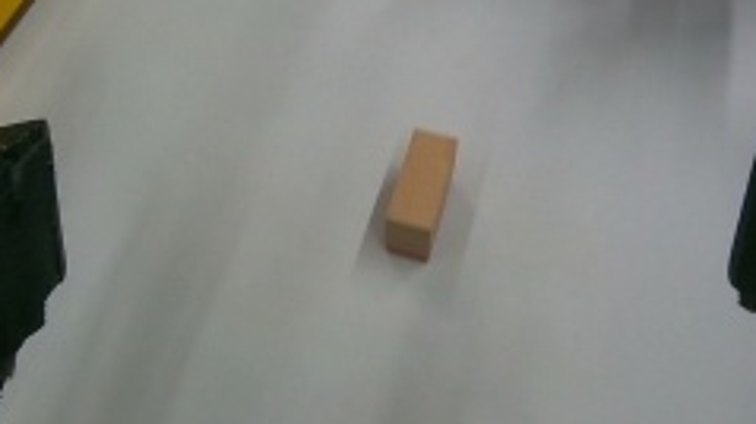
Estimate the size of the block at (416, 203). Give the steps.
Actual span ≈ 4.0 cm
Edges: (401, 250), (440, 133)
Span in the image = √((440 − 401)² + (250 − 133)²) = 123 px
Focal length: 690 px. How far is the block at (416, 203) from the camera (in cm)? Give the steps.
Distance from the camera = focal length × actual span ÷ span in the image = 690 × 4.0 ÷ 123 = 22.4 cm
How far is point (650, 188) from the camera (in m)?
0.240
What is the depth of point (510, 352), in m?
0.211
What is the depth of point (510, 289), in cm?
22.2
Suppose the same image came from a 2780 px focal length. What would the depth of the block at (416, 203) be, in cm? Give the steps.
Distance from the camera = focal length × actual span ÷ span in the image = 2780 × 4.0 ÷ 123 = 90.4 cm
